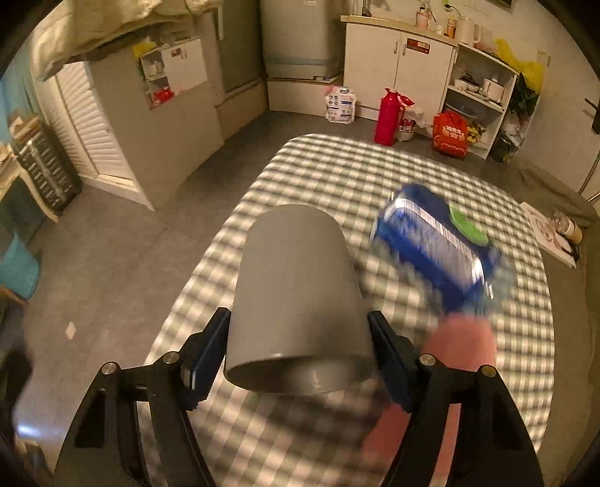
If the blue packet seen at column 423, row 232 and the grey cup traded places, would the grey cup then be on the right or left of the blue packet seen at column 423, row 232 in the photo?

Right.

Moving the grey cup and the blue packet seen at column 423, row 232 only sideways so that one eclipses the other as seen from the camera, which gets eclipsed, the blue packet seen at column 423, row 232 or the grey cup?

The blue packet.

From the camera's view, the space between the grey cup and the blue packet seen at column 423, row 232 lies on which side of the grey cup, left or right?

Right.

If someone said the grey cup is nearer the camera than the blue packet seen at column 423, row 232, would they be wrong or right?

Right.

